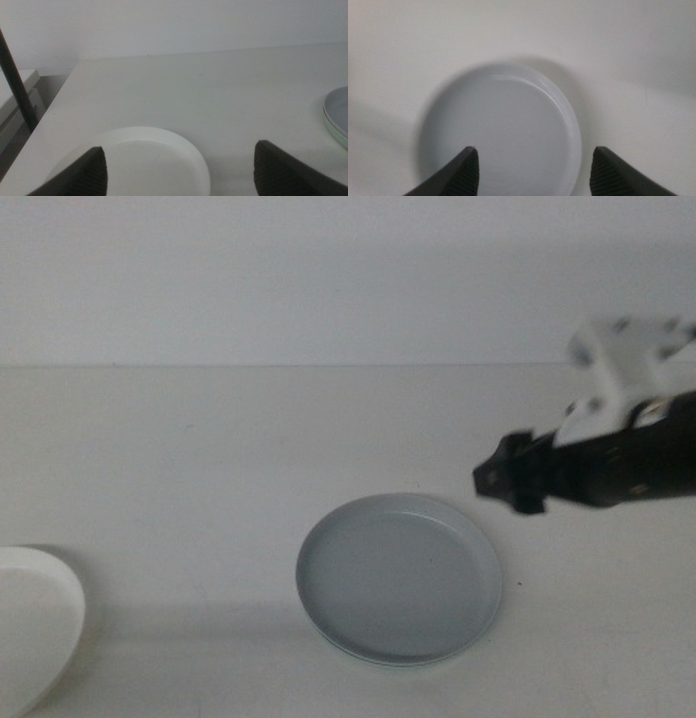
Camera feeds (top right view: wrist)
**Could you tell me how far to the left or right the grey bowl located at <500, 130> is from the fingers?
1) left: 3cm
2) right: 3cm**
1

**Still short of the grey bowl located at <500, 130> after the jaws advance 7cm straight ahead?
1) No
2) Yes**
2

